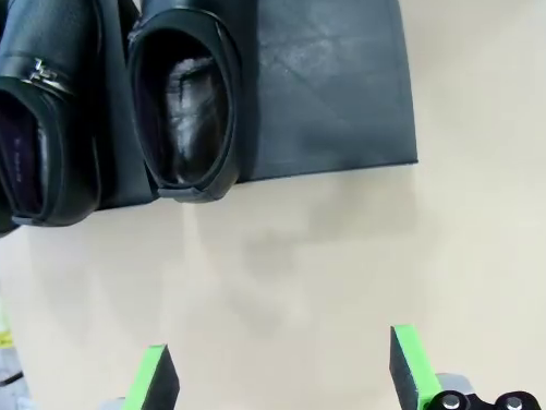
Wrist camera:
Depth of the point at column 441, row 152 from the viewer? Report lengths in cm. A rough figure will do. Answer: It's about 36 cm away.
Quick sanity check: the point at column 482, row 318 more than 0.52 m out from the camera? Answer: no
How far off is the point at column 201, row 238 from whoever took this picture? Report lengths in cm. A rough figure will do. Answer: 41 cm, roughly.
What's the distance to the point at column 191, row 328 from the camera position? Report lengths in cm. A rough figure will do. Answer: That's 41 cm.
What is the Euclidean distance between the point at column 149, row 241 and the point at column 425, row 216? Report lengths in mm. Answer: Looks like 296 mm.
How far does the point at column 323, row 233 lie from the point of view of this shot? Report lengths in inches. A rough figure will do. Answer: Roughly 15 in from the viewpoint.
